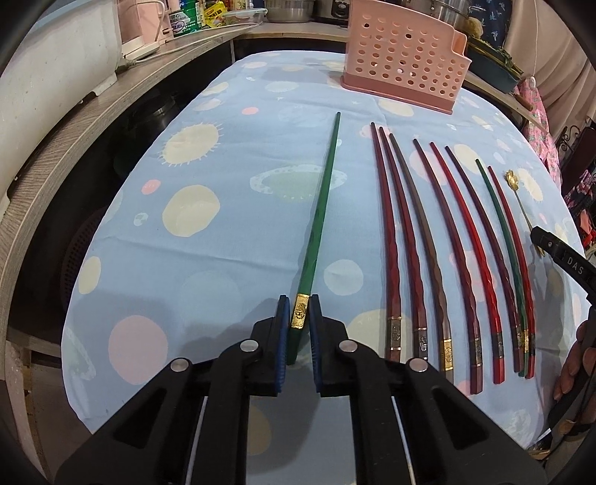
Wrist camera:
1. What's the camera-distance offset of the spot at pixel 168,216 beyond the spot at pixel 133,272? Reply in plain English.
It's 2 centimetres deeper.
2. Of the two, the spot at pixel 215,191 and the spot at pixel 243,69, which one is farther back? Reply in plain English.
I think the spot at pixel 243,69.
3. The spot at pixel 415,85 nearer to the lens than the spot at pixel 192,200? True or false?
False.
